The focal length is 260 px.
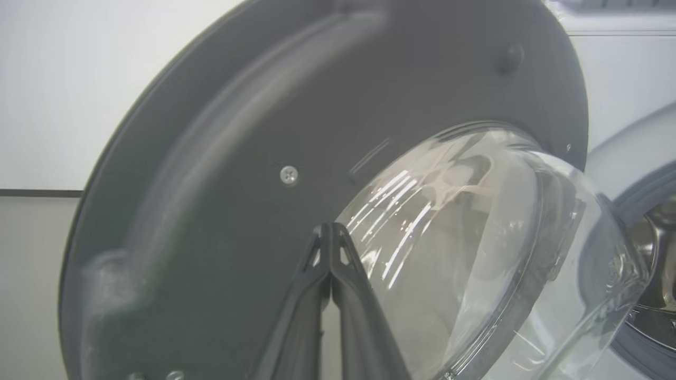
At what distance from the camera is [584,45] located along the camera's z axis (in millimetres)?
268

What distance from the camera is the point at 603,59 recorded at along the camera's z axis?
0.857 feet

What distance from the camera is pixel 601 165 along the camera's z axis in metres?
0.288

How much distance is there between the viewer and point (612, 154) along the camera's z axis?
279mm

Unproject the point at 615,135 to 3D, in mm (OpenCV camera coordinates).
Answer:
(310, -52, 272)

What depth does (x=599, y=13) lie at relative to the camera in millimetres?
253

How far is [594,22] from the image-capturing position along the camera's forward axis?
0.258 metres

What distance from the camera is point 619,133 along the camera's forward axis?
0.270m

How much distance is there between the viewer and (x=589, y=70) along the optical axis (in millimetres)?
271

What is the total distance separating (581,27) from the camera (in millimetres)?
265
